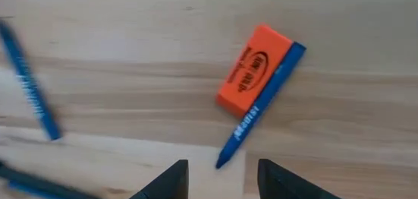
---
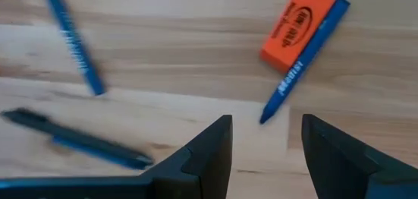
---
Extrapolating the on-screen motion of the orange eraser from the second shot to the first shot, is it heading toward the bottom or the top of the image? the bottom
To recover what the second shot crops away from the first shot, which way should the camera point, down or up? up
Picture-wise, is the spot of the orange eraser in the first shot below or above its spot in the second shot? below
